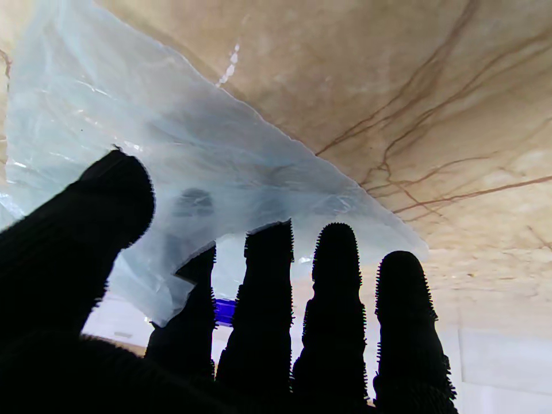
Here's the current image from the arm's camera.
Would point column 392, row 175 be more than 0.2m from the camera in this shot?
No.
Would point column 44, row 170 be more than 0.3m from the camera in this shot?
No.
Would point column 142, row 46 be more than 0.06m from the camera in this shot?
Yes.
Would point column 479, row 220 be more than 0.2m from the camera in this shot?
No.
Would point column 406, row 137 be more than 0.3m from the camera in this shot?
No.
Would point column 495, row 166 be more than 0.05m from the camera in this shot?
Yes.
